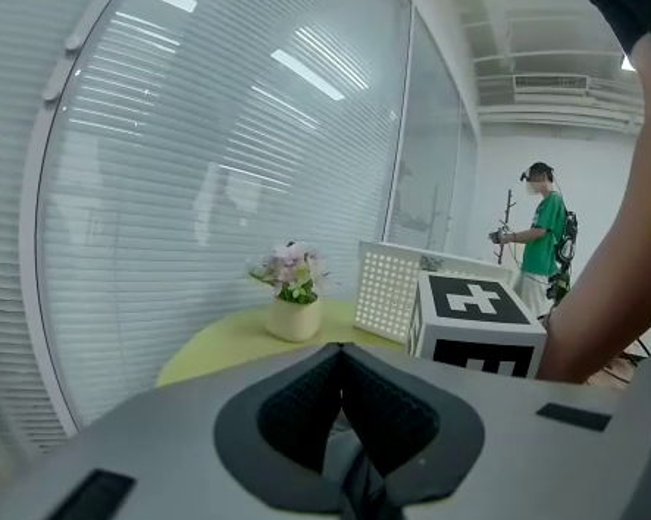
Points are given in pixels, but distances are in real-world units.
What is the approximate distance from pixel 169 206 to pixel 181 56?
334 mm

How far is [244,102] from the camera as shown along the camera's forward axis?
453 mm

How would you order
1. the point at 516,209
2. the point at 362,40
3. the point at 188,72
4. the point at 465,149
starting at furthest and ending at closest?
the point at 516,209
the point at 465,149
the point at 362,40
the point at 188,72

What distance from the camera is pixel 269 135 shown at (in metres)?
0.525

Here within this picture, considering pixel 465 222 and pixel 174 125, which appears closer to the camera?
pixel 174 125

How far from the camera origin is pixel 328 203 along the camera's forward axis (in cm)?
72.1

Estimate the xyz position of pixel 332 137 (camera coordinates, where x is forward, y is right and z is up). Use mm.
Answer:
(660, 20, 403)

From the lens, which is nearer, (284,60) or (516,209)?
(284,60)

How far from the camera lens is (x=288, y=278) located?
0.407 metres

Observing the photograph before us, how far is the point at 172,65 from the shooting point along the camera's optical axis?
1.038 ft

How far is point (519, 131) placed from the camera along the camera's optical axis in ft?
6.382

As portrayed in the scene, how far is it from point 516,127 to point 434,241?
7.677 ft

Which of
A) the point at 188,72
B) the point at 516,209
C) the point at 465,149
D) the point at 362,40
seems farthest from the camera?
the point at 516,209

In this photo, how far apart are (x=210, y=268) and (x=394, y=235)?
2.683ft

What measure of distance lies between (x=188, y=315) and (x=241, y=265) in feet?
0.598

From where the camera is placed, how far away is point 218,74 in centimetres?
38.7

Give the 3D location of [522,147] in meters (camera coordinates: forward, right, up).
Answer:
(1.950, 2.464, 1.361)

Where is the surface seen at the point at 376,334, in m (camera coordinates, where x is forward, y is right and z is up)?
(0.517, 0.122, -0.181)

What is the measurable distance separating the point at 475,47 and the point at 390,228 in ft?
9.311

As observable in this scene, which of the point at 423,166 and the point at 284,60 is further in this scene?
the point at 423,166

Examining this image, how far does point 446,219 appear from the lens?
1603 mm

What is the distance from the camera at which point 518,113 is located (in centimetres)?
181.4

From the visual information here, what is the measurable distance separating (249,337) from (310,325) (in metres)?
0.129
